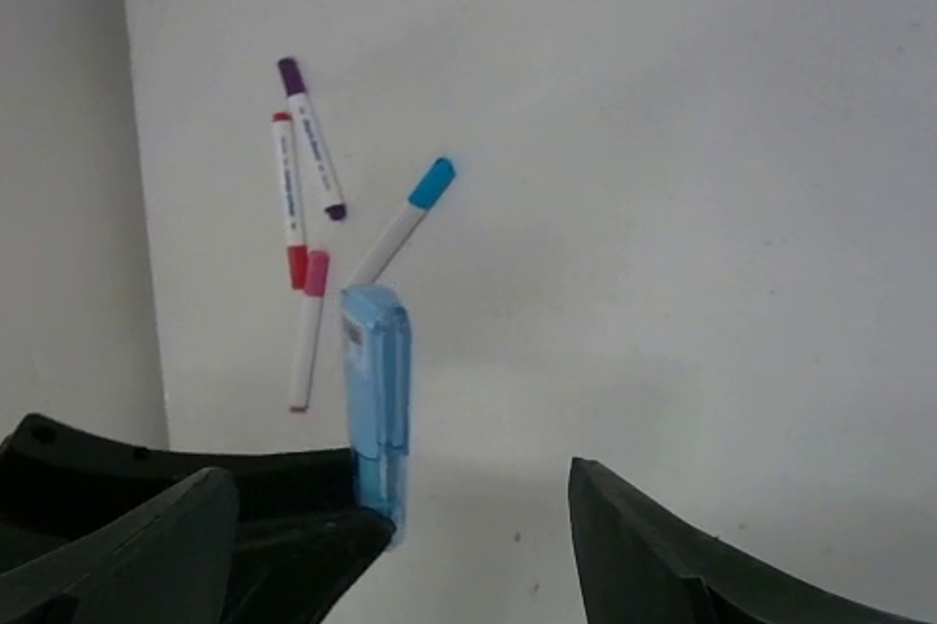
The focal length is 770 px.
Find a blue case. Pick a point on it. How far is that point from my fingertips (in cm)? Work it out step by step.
Where the fingertips would meet: pixel (401, 479), depth ≈ 14.9 cm
Blue case: pixel (377, 397), depth ≈ 21.0 cm
Forward = object depth − fingertip depth = 21.0 − 14.9 = 6.1 cm
Right of the fingertips ≈ -0.9 cm
Down from the fingertips ≈ -1.5 cm
Distance = √(forward² + right² + down²) = √(6.1² + (-0.9)² + (-1.5)²) = 6.3 cm
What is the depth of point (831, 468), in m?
0.261
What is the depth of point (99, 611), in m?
0.088
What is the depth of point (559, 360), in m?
0.355
